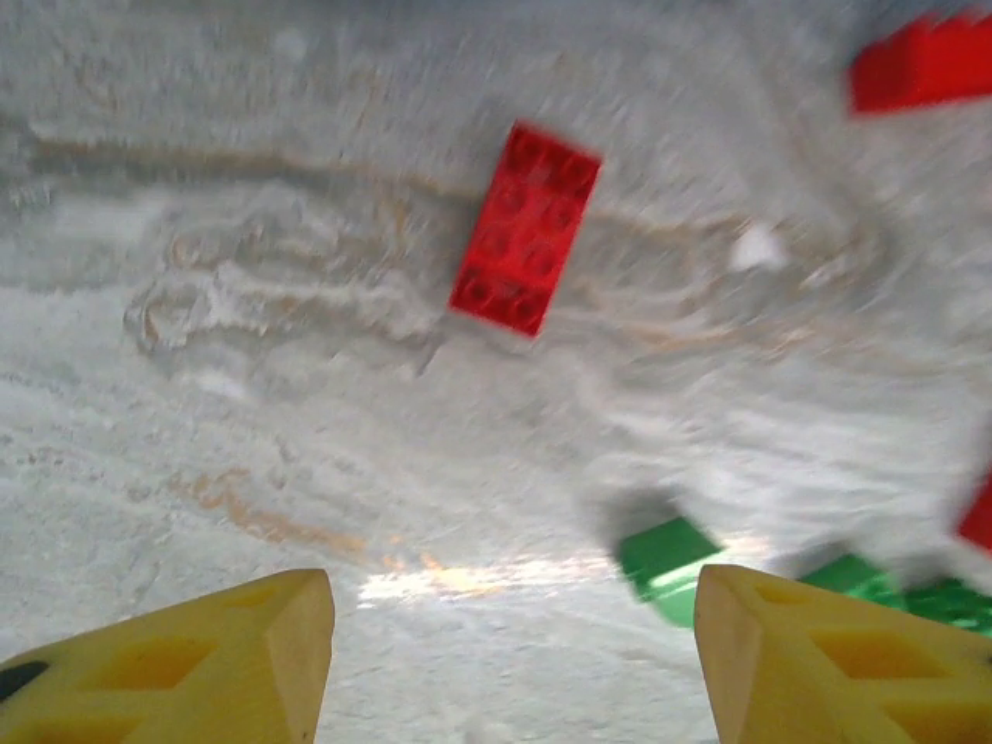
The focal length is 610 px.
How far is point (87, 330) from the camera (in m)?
0.202
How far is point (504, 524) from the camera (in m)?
0.231
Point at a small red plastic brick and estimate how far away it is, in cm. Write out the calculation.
Position in the image: (535, 202)
Edges: (493, 321), (558, 139)
Apparent span = √((558 - 493)² + (321 - 139)²) = 193 px
Physical span ≈ 6.3 cm
Depth = focal length · physical span / apparent span = 610 · 6.3 / 193 = 19.9 cm
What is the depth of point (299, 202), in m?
0.205
